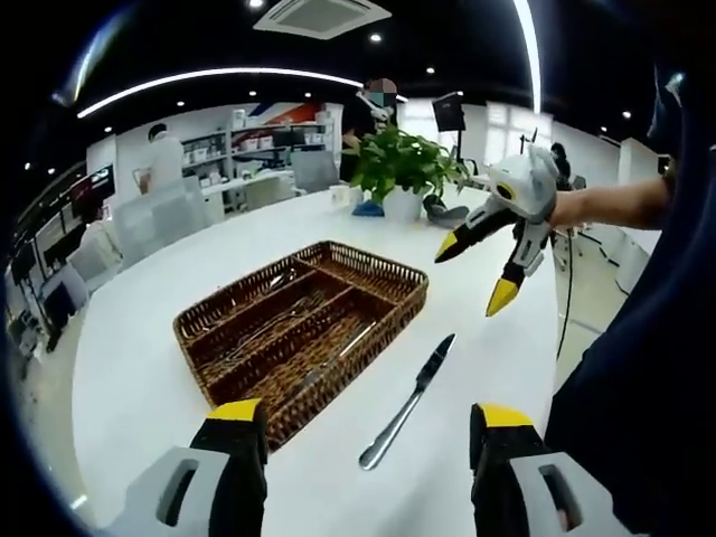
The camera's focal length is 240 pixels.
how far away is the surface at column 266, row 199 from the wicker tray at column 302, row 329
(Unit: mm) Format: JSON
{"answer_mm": 2905}
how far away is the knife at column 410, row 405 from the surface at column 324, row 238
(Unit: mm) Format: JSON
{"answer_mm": 505}
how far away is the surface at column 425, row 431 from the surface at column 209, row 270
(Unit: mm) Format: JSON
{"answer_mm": 573}
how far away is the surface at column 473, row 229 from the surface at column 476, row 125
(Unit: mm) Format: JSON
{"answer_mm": 5246}
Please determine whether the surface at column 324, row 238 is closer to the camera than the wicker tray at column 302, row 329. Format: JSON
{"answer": false}
